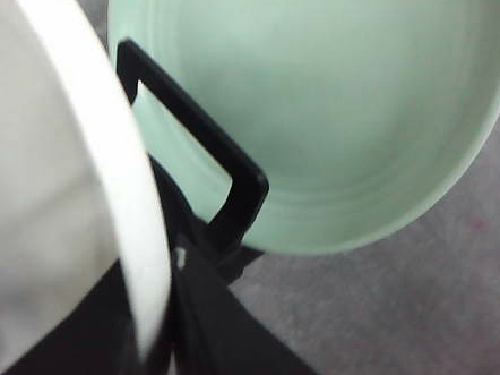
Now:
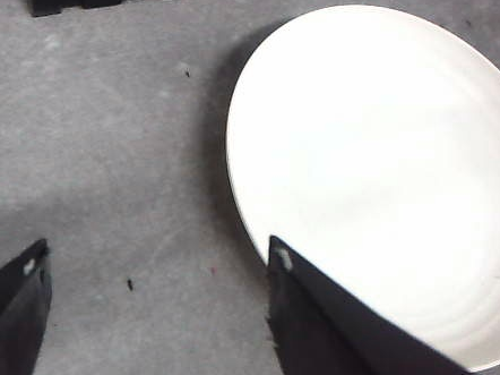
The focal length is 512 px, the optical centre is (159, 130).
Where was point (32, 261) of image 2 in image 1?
on the gripper
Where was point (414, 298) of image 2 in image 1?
out of view
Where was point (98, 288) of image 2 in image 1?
out of view
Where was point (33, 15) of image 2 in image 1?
out of view
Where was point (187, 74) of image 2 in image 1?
out of view
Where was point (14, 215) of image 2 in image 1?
out of view
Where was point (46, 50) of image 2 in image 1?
out of view
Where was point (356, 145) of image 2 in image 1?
out of view
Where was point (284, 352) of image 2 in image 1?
on the gripper
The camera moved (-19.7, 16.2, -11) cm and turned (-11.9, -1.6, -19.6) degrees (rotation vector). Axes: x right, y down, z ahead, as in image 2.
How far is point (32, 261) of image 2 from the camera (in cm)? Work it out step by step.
Same point in image 1: it moves with the camera, so can't triangulate
Depth by eye ≈ 11.1 cm
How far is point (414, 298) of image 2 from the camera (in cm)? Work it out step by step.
Same point in image 1: out of view, so can't triangulate
Depth by eye ≈ 27.4 cm
